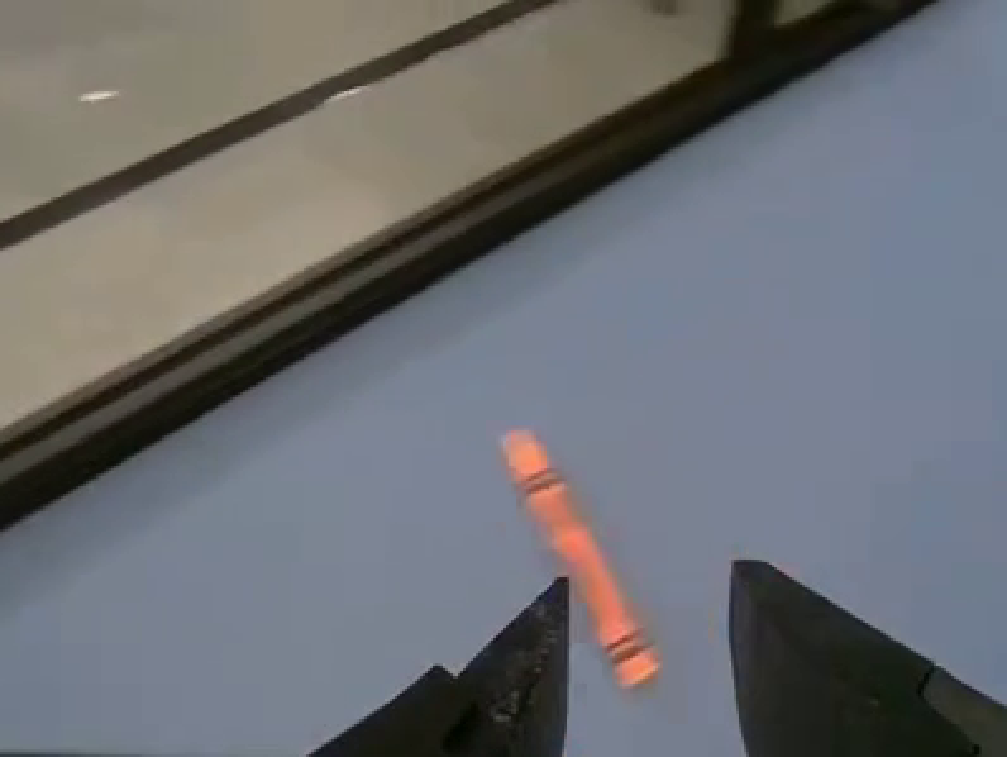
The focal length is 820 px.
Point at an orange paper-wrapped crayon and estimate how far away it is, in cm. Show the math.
Position in the image: (537, 479)
Edge pixels: (515, 434), (644, 680)
Size in pixels = √((644 − 515)² + (680 − 434)²) = 278 px
True size ≈ 9.2 cm
Distance from the camera = focal length × true size ÷ size in pixels = 820 × 9.2 ÷ 278 = 27.1 cm
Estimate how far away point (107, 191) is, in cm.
130.8
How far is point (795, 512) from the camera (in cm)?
27.1
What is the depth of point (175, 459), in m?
0.268
